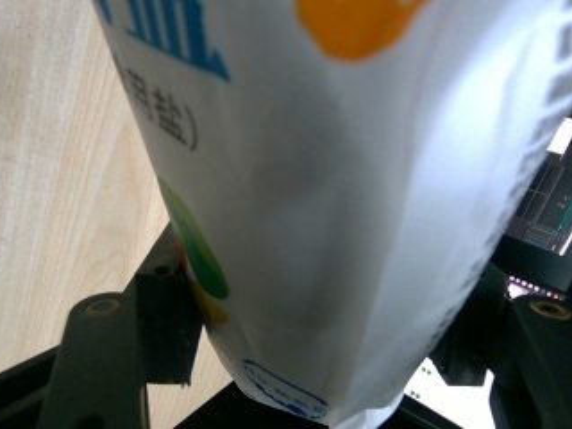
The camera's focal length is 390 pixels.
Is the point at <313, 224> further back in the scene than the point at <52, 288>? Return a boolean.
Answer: false
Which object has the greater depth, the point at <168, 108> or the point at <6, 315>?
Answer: point at <6, 315>
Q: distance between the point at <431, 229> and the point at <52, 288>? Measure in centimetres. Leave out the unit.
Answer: 20.2
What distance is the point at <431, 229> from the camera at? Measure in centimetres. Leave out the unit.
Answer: 5.1
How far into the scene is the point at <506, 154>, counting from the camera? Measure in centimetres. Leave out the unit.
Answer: 4.7
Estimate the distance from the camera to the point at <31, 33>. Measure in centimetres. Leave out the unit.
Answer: 14.1
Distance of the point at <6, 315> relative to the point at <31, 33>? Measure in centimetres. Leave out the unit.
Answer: 12.7
